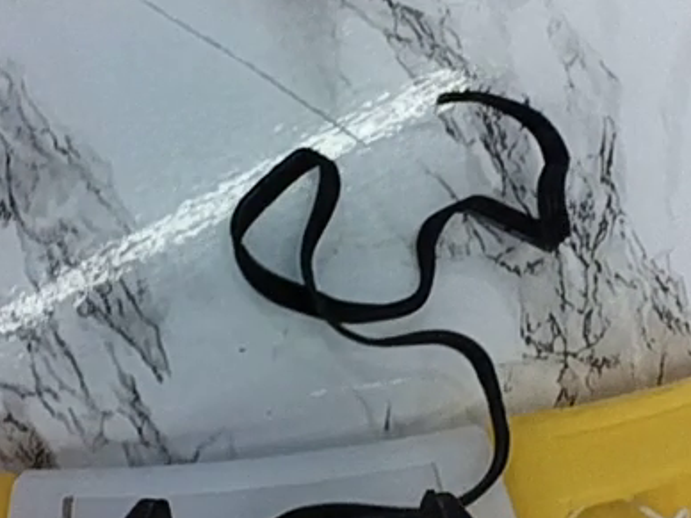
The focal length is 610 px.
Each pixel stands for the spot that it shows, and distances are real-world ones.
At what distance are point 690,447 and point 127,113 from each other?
18.1cm

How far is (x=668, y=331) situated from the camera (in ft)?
0.614

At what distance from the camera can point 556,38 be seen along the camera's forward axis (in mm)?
176

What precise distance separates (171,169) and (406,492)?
104 millimetres

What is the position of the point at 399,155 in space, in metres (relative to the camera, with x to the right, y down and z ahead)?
(0.015, -0.029, 0.171)

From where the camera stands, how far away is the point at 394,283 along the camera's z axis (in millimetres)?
173

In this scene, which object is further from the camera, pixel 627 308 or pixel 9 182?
pixel 627 308

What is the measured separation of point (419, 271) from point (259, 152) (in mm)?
56

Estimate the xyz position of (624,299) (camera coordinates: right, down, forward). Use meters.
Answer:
(0.090, 0.014, 0.184)

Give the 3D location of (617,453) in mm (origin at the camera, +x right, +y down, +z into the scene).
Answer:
(71, 51, 144)

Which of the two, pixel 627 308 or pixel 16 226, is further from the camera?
pixel 627 308

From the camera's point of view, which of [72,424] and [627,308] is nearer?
[72,424]

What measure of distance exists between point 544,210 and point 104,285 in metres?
0.130

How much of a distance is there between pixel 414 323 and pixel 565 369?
0.172 ft

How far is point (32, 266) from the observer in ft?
0.522

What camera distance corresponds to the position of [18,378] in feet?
0.525

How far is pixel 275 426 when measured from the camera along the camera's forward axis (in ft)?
0.561

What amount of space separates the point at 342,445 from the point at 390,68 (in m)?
0.110

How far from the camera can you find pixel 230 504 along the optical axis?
0.133m

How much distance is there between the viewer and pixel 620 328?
0.184m

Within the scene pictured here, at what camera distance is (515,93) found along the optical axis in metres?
0.175
